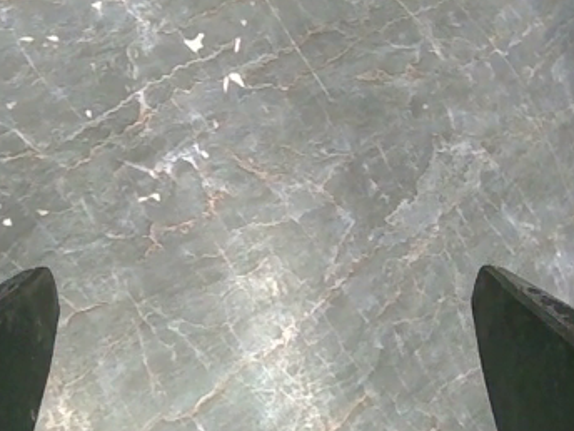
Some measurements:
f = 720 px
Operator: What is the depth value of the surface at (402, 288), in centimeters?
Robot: 36.3 cm.
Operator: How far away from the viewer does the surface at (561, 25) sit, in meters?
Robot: 0.500 m.
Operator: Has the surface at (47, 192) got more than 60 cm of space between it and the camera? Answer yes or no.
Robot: No.
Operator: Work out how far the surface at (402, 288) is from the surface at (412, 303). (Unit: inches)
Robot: 0.4 in.
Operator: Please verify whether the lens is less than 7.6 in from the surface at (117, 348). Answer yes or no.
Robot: No.
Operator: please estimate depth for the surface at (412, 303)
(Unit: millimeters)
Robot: 366 mm.
